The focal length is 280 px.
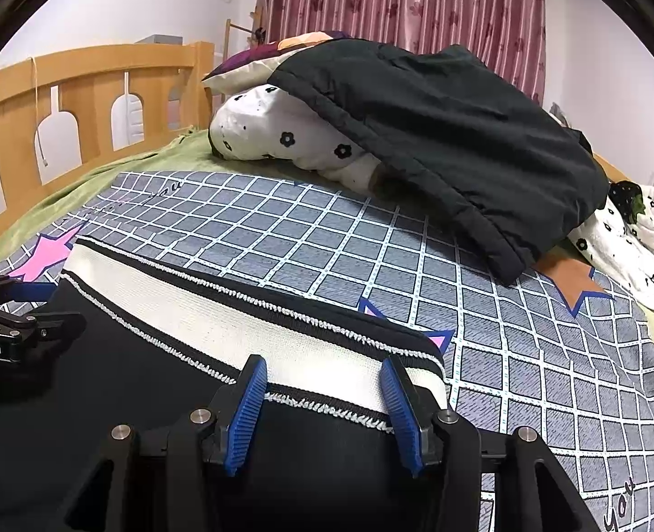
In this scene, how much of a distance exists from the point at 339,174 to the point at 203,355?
381 mm

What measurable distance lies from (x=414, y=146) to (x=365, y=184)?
0.426 feet

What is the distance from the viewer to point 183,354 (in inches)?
5.03

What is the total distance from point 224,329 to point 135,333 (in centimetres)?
6.1

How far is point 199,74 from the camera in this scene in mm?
775

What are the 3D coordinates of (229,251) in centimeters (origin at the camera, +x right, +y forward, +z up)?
(-9.9, 27.5, 1.6)

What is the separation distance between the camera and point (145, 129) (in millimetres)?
676

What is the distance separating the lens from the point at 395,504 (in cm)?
7.0

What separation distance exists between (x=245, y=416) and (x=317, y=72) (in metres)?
0.427

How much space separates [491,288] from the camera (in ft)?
0.844

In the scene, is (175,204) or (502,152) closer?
(502,152)

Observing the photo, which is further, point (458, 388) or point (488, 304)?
point (488, 304)

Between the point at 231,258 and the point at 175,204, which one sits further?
the point at 175,204

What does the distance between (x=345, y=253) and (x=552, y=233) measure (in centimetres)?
25.0

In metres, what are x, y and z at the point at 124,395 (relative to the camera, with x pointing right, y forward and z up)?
(-0.109, 0.109, -0.066)

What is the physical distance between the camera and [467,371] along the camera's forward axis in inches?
6.93

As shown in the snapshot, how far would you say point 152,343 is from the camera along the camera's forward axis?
13.1cm

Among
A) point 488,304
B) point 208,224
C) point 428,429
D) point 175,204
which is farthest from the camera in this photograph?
point 175,204

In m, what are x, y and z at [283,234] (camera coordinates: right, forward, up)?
(-0.048, 0.311, 0.036)

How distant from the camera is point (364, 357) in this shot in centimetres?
12.1

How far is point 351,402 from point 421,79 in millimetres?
400

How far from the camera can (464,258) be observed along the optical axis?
29.8cm

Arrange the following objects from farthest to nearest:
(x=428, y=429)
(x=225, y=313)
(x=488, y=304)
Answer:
(x=488, y=304) > (x=225, y=313) > (x=428, y=429)
